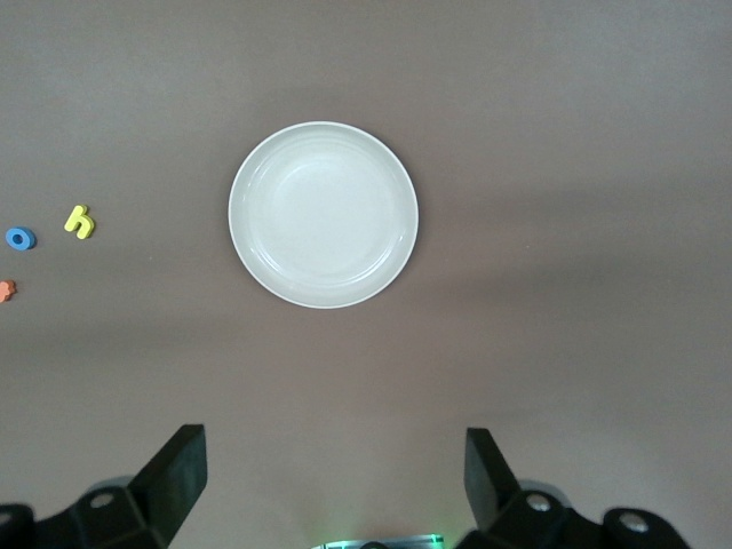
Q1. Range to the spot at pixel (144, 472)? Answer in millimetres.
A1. 118 mm

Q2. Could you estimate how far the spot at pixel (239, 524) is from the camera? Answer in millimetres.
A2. 627 mm

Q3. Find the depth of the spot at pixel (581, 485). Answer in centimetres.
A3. 61.3 cm

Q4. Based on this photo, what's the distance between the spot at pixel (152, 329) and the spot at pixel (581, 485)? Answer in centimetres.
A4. 60.6 cm

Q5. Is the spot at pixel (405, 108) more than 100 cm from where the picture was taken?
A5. no

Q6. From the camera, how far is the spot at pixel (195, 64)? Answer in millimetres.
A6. 435 mm

